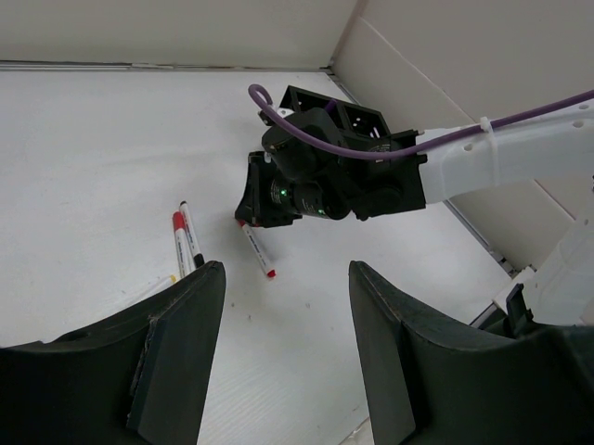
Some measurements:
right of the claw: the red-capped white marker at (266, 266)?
no
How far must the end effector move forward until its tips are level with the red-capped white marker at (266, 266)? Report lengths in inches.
8 in
